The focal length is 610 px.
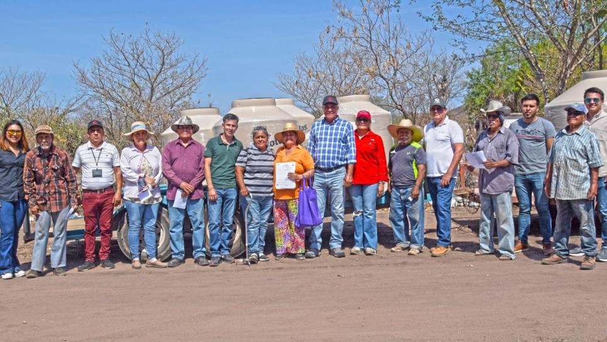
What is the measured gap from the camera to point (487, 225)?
762cm

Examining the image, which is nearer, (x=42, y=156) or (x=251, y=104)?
(x=42, y=156)

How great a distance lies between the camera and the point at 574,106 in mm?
6828

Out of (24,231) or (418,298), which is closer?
(418,298)

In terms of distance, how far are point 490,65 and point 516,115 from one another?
15.0m

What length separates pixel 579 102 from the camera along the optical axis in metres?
8.74

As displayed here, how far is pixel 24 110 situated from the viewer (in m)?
21.6

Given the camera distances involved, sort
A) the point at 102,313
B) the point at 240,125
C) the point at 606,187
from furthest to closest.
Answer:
the point at 240,125 > the point at 606,187 > the point at 102,313

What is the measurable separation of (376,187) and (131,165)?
307cm

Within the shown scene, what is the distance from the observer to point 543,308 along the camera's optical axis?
5344 mm

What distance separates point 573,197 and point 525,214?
907 mm

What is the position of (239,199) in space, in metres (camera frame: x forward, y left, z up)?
(7.81, 0.82, -0.37)

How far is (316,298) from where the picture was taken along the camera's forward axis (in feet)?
19.3

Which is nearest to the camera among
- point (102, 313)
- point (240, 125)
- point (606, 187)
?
point (102, 313)

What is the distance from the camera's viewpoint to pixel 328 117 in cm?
768

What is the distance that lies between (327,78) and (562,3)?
11756 mm

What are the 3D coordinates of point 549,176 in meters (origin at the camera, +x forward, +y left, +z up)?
(7.17, -2.91, -0.06)

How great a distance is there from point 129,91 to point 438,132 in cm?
1369

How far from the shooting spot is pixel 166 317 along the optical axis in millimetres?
5383

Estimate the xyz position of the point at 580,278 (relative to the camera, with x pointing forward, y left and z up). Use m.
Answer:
(6.43, -2.94, -1.14)

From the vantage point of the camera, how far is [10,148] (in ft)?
23.4

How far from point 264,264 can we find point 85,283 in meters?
2.11

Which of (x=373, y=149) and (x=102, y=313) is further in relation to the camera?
(x=373, y=149)
